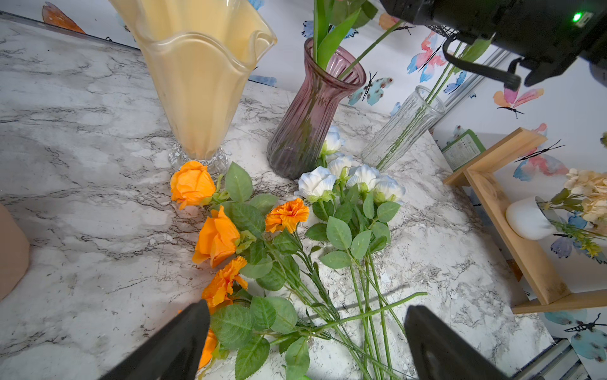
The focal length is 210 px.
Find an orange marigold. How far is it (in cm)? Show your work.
Position in the image: (291, 212)
Endpoints: (270, 231), (304, 203)
Size in pixels = √((304 - 270)² + (231 - 203)²) = 44 px
Physical size ≈ 6.1 cm
Distance from the camera = focal length × physical size / size in pixels = 210 × 6.1 / 44 = 29.1 cm
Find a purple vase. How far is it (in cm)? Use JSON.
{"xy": [298, 139], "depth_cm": 36.6}
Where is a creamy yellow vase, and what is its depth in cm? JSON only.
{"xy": [203, 41], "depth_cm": 17.9}
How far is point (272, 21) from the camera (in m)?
0.473
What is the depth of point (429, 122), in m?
0.443
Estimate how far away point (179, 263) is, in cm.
29.2
